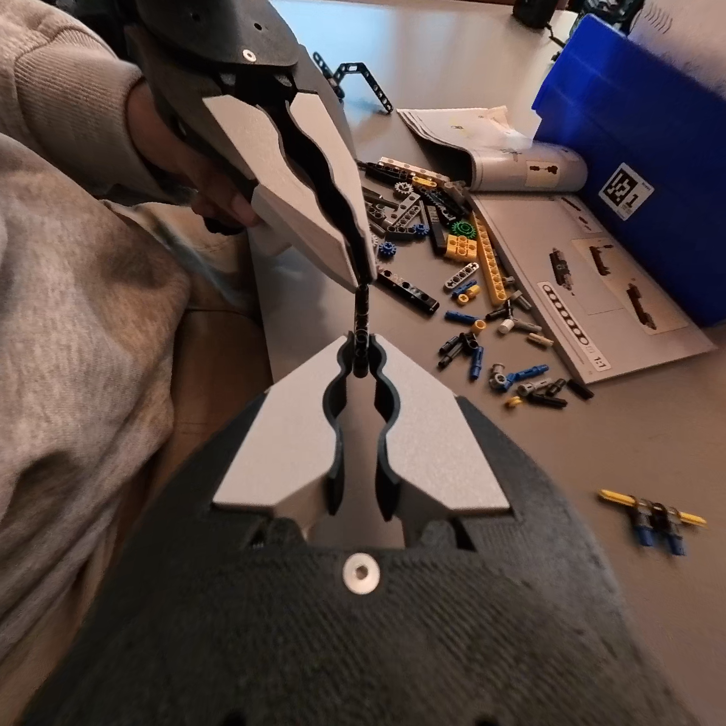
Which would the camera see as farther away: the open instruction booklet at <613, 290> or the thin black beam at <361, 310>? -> open instruction booklet
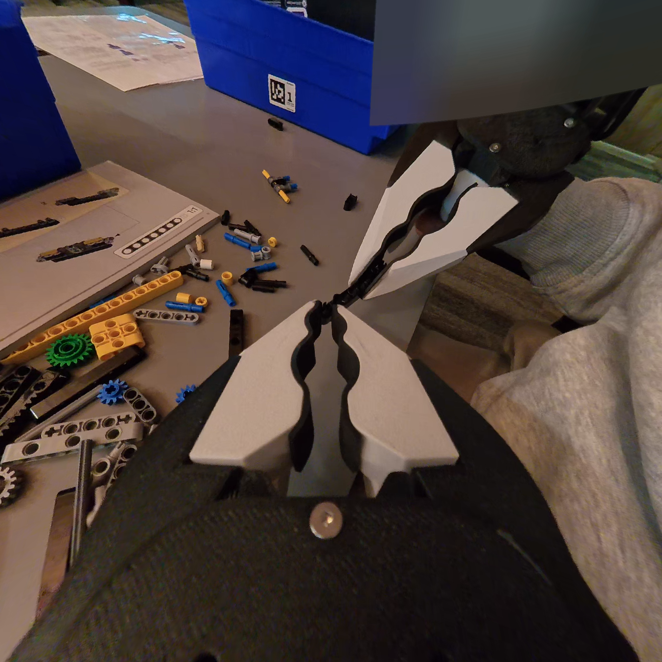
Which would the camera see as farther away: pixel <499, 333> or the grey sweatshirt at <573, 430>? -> pixel <499, 333>
